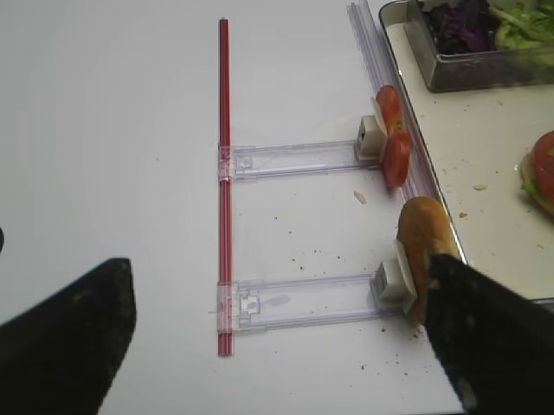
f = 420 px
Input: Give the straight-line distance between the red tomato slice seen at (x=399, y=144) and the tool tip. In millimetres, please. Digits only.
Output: 249
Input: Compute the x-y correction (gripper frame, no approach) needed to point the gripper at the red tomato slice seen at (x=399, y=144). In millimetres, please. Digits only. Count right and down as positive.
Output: (99, 22)
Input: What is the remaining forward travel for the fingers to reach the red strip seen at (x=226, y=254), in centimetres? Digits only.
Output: 20.5
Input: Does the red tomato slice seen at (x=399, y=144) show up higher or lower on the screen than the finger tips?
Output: higher
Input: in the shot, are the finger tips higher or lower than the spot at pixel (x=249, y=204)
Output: lower
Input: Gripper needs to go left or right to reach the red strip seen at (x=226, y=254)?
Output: left
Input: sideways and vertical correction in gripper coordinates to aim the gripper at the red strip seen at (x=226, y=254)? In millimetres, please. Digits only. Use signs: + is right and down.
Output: (-42, 110)
